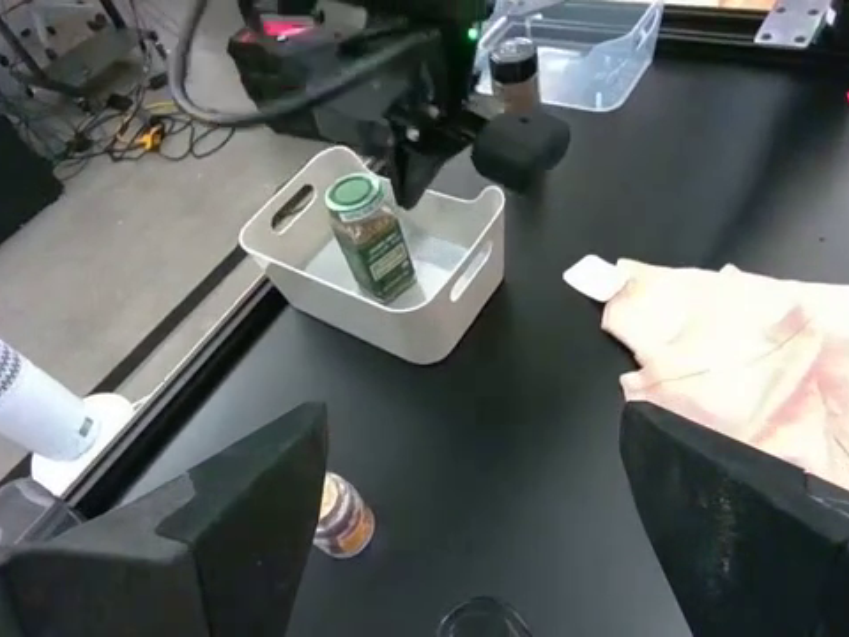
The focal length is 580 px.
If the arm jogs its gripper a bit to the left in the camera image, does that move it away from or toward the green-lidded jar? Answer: toward
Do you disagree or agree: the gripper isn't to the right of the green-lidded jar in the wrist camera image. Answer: disagree
